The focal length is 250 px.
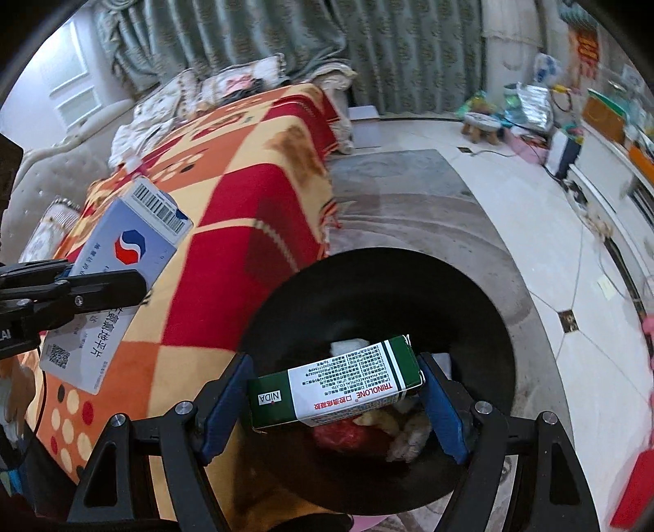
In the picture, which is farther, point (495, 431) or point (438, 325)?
point (438, 325)

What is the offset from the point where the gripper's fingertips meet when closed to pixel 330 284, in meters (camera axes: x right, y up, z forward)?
(0.000, 0.043, 0.100)

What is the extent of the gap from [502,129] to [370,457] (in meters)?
1.92

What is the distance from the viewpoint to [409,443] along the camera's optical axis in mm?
244

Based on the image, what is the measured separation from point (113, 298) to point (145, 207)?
0.154 feet

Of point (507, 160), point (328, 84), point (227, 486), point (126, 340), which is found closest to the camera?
point (227, 486)

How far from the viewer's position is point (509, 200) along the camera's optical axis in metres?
0.88

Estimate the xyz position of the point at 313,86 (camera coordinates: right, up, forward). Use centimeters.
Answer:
(-5.9, 77.6, 72.9)

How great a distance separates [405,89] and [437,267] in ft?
6.77

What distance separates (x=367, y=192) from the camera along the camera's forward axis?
1016 mm

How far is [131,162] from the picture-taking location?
419 millimetres

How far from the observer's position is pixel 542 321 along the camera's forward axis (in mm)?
573

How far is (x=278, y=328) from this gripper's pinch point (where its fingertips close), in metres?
0.09

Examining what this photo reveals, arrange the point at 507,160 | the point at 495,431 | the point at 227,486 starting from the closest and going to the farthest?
the point at 495,431, the point at 227,486, the point at 507,160

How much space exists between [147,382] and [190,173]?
37.8 centimetres

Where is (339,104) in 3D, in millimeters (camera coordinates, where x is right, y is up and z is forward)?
(57, 1002, 1088)

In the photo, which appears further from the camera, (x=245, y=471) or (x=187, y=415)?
(x=245, y=471)

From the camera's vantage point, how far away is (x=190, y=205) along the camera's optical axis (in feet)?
0.98

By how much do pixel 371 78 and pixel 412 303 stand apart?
6.518ft

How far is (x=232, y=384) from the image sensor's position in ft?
0.28

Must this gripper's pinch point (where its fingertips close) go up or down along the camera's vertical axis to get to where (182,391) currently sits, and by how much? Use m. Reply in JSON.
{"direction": "down", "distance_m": 0.037}

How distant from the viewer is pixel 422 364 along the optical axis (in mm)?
95

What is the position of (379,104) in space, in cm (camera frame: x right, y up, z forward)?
(39.0, 145.6, 155.4)

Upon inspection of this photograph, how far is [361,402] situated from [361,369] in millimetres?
13

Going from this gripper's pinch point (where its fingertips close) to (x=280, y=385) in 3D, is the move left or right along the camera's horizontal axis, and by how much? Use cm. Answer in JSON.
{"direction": "left", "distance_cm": 2.0}

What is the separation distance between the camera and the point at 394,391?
89 millimetres

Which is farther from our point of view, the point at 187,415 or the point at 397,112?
the point at 397,112
